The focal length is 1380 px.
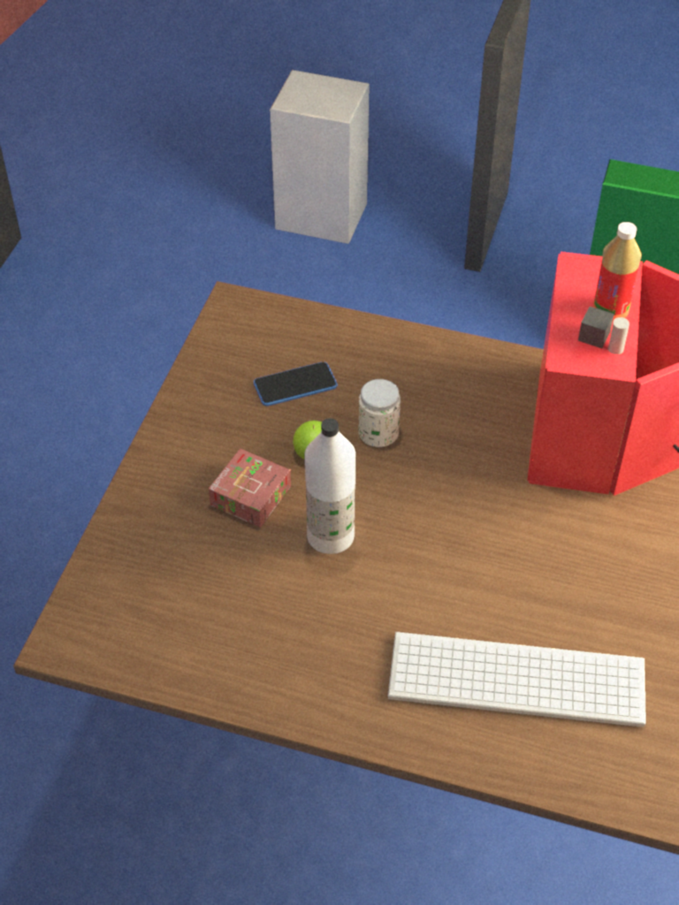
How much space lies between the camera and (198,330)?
2942 mm

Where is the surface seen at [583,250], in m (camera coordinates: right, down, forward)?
(0.786, -0.652, 4.451)

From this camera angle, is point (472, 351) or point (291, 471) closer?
point (291, 471)

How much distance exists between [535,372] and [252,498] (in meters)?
0.684

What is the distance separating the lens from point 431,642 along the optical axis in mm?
2418

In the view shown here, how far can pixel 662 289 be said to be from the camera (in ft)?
8.604

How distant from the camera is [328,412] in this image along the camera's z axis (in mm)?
2790

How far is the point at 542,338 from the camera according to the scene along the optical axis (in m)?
4.189

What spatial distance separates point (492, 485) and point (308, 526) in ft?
1.255

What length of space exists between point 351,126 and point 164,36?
1.440 metres

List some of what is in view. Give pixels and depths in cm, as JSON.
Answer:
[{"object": "keyboard", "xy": [518, 679], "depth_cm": 236.6}, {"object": "cylinder", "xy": [618, 336], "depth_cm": 242.3}]

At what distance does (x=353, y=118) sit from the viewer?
163.01 inches

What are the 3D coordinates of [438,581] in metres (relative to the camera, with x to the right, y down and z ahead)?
(0.182, 0.237, 2.519)

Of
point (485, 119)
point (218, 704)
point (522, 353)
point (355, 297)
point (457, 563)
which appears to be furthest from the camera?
point (355, 297)

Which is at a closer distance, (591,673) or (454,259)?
(591,673)

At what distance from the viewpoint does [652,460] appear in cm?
261.9

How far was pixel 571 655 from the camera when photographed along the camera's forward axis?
2397 millimetres

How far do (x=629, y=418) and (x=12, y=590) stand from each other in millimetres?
1809
